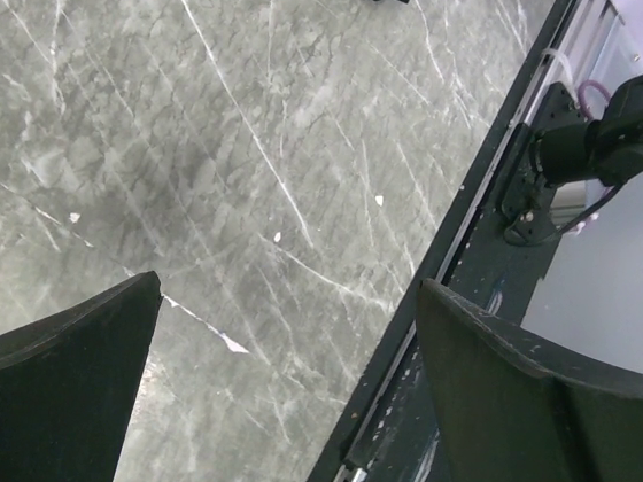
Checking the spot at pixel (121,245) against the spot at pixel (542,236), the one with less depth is the spot at pixel (121,245).
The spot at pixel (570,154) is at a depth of 47.2 centimetres.
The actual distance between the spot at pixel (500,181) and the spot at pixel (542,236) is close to 8.3 centimetres.
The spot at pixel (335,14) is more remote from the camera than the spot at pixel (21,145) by 12.5 centimetres.
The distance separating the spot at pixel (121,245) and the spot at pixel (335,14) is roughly 26.4 centimetres.
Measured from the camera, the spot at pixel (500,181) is 48.8 centimetres away.
